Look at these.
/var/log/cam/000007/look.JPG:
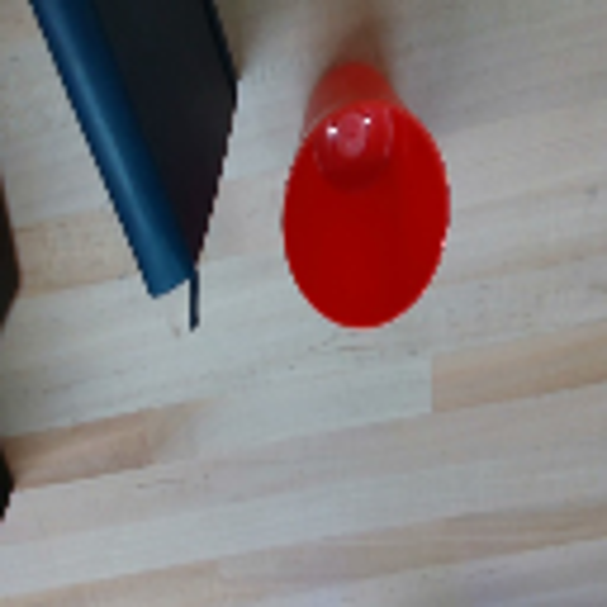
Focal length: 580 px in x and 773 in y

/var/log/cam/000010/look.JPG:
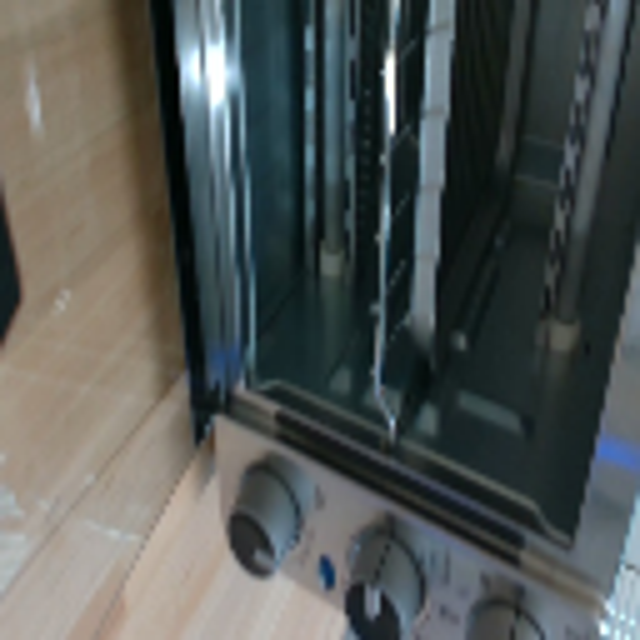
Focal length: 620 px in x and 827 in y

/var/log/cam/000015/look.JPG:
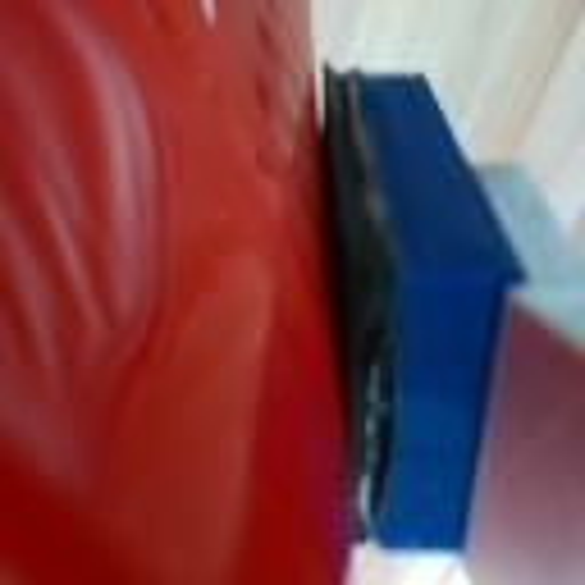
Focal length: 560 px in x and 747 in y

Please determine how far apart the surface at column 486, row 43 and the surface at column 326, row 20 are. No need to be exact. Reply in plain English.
I get 10 cm.

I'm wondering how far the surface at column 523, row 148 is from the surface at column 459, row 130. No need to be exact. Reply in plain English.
The distance is about 5 cm.

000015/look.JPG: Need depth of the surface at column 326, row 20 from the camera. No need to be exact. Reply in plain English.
About 34 cm from the camera.

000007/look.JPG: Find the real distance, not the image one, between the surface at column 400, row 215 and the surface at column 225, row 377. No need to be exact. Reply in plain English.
My estimate is 15 cm.

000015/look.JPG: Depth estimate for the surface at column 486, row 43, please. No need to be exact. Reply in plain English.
Around 35 cm.

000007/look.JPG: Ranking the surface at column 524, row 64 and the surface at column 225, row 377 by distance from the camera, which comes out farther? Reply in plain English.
Looks like the surface at column 225, row 377.

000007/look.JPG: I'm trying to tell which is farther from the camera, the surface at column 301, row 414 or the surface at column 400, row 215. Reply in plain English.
It would be the surface at column 301, row 414.

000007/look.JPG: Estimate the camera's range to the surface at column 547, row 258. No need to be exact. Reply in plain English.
Around 36 cm.

